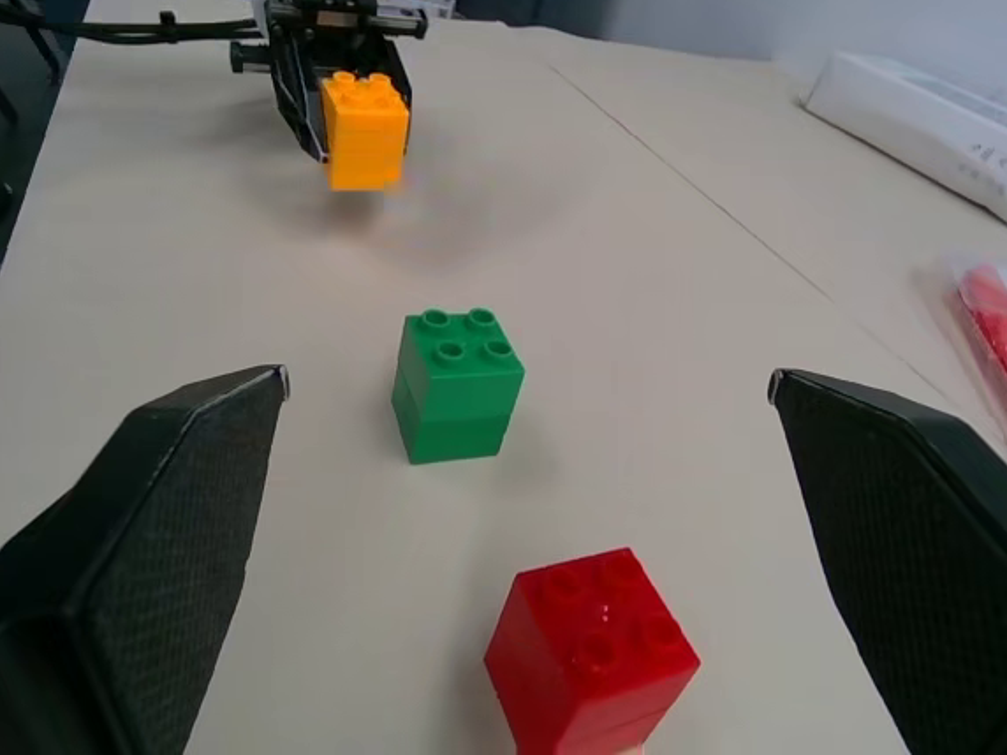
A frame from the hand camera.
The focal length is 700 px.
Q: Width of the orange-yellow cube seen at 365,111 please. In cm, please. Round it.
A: around 3 cm
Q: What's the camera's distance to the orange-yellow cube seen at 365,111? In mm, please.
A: around 278 mm
